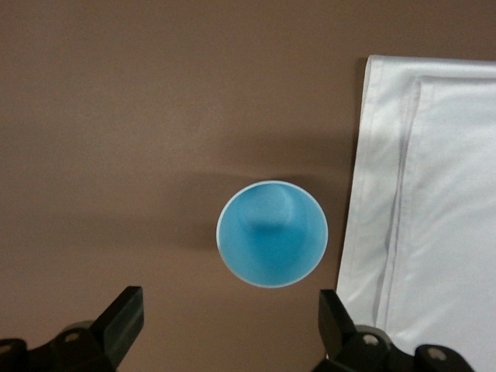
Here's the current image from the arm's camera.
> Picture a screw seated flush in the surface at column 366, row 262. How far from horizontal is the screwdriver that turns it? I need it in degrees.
89°
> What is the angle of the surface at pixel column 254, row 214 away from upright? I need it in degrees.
88°
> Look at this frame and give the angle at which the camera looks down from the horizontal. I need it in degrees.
82°
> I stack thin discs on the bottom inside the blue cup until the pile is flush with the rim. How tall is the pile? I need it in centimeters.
7.7 cm
